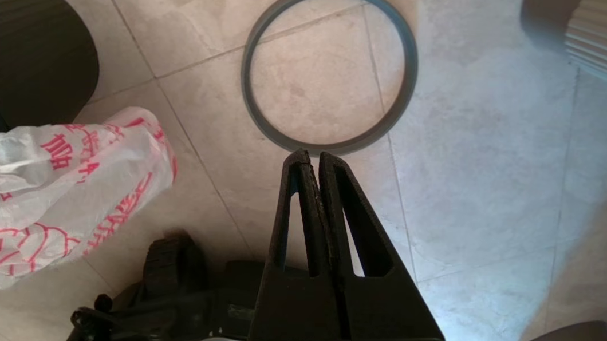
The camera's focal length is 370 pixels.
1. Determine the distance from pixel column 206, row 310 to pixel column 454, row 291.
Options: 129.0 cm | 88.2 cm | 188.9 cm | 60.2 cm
60.2 cm
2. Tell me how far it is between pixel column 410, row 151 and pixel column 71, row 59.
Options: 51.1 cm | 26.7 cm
51.1 cm
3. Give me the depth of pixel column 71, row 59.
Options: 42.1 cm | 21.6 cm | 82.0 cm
42.1 cm
